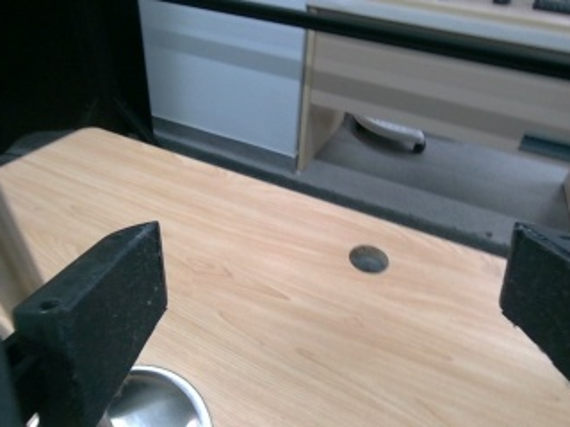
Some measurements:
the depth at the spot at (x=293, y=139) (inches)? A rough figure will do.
about 64 inches
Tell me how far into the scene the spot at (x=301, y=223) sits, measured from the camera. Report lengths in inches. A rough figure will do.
about 21 inches
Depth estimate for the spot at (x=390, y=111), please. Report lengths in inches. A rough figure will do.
about 55 inches
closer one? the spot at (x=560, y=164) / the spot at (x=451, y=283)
the spot at (x=451, y=283)
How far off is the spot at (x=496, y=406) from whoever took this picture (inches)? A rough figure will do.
about 13 inches
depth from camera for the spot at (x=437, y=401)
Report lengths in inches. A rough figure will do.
about 13 inches
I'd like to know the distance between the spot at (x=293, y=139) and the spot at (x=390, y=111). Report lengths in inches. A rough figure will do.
about 17 inches
